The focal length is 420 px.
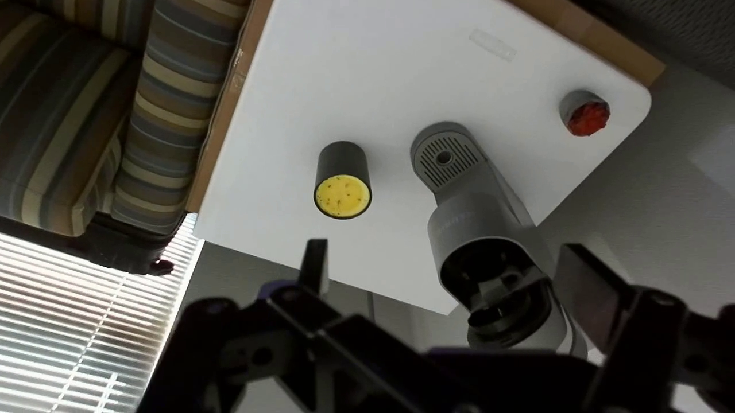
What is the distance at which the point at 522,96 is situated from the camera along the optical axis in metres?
0.668

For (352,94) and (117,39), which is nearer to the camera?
(352,94)

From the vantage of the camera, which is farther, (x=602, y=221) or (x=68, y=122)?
(x=602, y=221)

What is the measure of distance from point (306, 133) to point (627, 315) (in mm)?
633

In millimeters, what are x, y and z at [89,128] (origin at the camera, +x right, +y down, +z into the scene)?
(-470, -135, 714)

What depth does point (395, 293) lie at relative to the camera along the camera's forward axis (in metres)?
0.966

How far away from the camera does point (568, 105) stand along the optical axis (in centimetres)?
66.3

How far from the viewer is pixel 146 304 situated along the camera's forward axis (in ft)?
3.815

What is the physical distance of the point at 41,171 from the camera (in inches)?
26.06

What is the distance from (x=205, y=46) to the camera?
652mm

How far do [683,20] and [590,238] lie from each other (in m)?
0.494

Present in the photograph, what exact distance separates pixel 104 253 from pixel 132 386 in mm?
354

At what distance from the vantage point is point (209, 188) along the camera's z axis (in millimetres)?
755

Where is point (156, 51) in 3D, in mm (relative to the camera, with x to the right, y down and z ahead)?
(-331, -246, 661)

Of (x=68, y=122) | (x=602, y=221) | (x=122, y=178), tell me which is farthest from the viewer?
(x=602, y=221)

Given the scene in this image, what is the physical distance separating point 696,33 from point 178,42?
32.48 inches

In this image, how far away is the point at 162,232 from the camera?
0.894 meters

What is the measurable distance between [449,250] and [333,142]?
0.313 meters

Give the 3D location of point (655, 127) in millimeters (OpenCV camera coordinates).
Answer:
(631, -178, 926)

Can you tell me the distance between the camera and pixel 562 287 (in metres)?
0.158

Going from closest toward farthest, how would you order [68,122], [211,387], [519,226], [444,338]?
1. [211,387]
2. [519,226]
3. [68,122]
4. [444,338]

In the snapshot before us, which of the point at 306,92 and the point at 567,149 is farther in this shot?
the point at 567,149

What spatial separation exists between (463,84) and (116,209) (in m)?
0.705
